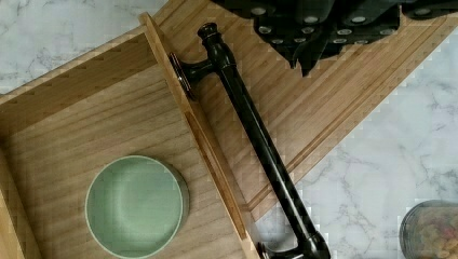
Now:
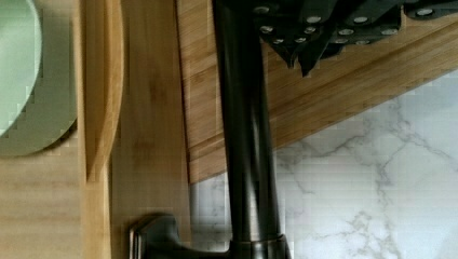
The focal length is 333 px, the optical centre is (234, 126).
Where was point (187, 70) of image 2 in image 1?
[230, 164]
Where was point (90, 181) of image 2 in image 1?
[242, 238]
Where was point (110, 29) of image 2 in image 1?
[216, 172]
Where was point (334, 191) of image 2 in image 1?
[325, 199]
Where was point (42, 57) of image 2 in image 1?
[180, 192]
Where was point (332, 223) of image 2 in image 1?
[330, 215]
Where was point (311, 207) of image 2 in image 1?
[317, 211]
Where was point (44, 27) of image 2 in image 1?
[174, 177]
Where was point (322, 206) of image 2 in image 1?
[322, 209]
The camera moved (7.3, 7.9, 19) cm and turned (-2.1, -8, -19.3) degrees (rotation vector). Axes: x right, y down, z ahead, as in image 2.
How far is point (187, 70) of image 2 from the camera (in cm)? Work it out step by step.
In image 1: (230, 164)
Lens distortion: small
With the camera's turn undone = (230, 164) rotated by (2.1, 8, 19.3) degrees = (265, 156)
Disparity in y = 156 - 70 = 86 px
Pixels from centre = 156 - 126 = 30 px
Depth = (focal length * move down - pixels from centre * move ahead) / disparity = (333 * 7.9 - 30 * 19) / 86 = (2630.7 - 570) / 86 = 2060.7 / 86 = 24.0 cm
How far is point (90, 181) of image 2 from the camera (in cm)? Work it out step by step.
In image 1: (242, 238)
Lens distortion: small
With the camera's turn undone = (242, 238) rotated by (2.1, 8, 19.3) degrees = (252, 229)
Disparity in x = 252 - 90 = 162 px
Pixels from centre = 252 - 234 = 18 px
Depth = (focal length * move right - pixels from centre * move ahead) / disparity = (333 * 7.3 - 18 * 19) / 162 = (2430.9 - 342) / 162 = 2088.9 / 162 = 12.9 cm
